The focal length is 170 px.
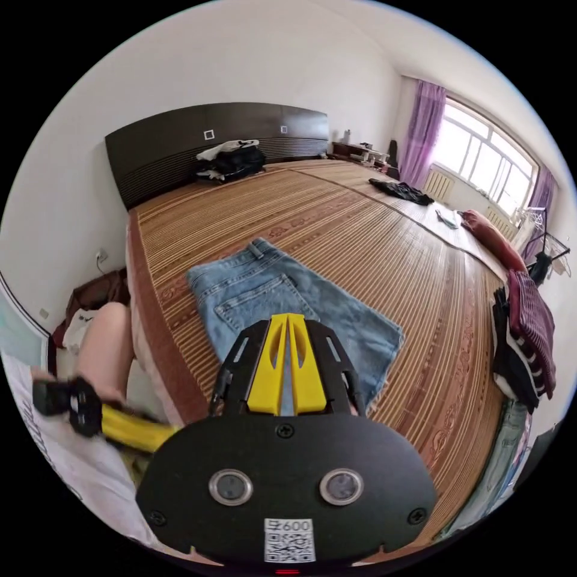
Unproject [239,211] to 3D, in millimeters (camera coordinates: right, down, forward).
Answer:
(-248, -432, 761)

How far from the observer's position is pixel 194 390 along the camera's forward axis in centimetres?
31.2

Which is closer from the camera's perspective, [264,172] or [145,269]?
[145,269]

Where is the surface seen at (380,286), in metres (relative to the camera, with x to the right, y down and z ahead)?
(0.302, -0.037, 0.510)

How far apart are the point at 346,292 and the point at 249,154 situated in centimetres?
127.6

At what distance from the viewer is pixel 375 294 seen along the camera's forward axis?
1.613 ft

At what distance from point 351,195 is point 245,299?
1.036m

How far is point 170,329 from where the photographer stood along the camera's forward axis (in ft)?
1.287

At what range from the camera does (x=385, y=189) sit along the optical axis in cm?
111.8

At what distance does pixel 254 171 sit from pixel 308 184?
48.8 centimetres

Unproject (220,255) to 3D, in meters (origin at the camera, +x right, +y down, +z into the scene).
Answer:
(-0.247, -0.153, 0.567)

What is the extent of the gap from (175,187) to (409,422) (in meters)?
2.075

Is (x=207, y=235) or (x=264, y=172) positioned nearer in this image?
(x=207, y=235)

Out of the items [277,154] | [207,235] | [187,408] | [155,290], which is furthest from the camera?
[277,154]

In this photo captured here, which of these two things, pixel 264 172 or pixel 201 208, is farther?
pixel 264 172

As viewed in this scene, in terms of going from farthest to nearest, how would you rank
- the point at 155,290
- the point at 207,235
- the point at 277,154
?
the point at 277,154
the point at 207,235
the point at 155,290

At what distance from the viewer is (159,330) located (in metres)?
0.387

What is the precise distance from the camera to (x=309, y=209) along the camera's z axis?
79.2cm

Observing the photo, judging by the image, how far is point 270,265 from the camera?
511mm

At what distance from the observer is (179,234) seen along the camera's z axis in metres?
0.650

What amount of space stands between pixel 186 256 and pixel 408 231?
1.086m

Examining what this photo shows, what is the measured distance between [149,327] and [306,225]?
70.1cm

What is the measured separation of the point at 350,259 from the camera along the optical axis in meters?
0.579
